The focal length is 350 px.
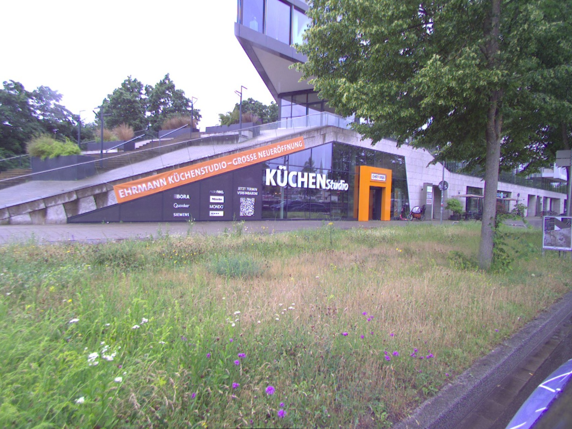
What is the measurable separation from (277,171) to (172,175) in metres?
6.64

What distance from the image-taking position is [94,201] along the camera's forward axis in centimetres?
1490

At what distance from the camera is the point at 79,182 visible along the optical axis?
15.3 m

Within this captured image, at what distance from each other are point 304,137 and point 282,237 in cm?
1320

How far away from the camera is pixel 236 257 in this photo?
6352mm

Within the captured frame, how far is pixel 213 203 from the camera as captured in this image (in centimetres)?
1873

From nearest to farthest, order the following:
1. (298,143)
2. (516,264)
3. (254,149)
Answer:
(516,264) → (254,149) → (298,143)

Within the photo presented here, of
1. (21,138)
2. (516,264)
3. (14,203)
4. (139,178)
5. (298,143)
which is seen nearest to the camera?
(516,264)

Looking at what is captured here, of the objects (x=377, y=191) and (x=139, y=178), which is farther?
(x=377, y=191)

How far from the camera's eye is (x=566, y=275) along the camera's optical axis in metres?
7.33

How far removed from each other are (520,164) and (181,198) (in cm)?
1647

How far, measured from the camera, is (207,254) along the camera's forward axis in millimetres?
7417

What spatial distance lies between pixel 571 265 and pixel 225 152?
592 inches

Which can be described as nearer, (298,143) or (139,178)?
(139,178)

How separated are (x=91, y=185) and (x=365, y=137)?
1174 cm

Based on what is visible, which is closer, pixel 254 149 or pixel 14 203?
pixel 14 203

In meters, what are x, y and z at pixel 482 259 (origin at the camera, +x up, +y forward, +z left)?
(-0.88, 7.55, -4.02)

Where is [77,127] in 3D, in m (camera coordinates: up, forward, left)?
(10.12, 41.46, 25.30)

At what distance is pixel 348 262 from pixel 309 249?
1.01m

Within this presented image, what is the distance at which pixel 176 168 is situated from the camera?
17291mm

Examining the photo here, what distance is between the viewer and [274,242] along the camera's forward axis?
346 inches

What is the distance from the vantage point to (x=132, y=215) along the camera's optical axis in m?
16.0

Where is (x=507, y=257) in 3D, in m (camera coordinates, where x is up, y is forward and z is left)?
(-0.87, 7.76, -4.65)
